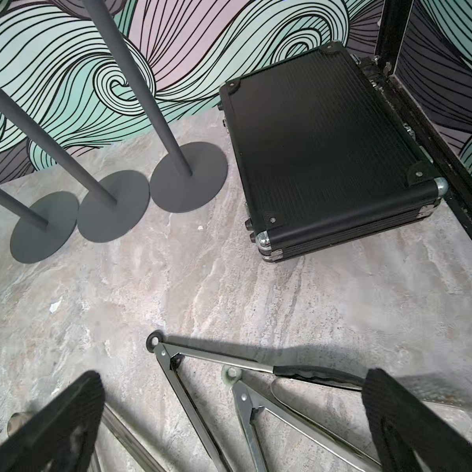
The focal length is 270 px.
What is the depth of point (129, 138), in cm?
55.2
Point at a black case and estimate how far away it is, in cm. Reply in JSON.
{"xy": [340, 179], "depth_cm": 31.5}
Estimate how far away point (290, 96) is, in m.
0.398
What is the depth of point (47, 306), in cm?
40.1
